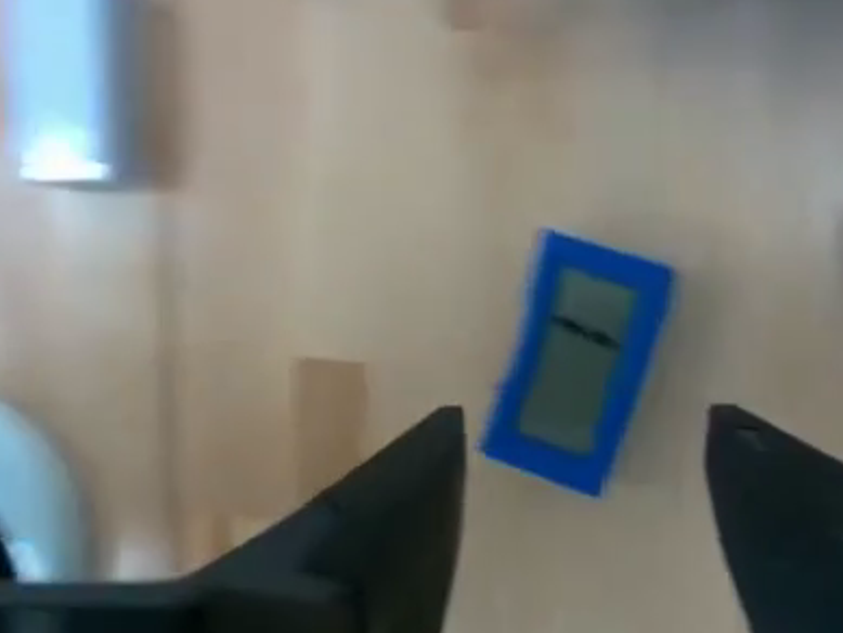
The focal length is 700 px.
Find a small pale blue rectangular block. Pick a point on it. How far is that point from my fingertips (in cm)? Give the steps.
Where the fingertips would meet: at (591, 432), depth ≈ 11.0 cm
Small pale blue rectangular block: at (74, 11), depth ≈ 21.1 cm
Ahead = object depth − fingertip depth = 21.1 − 11.0 = 10.1 cm
Right of the fingertips ≈ -14.7 cm
Down from the fingertips ≈ -11.0 cm
Straight-line distance = √(ahead² + right² + down²) = √(10.1² + (-14.7)² + (-11.0)²) = 21.0 cm
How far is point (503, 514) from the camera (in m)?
0.210
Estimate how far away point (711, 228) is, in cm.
18.8
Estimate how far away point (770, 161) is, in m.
0.182
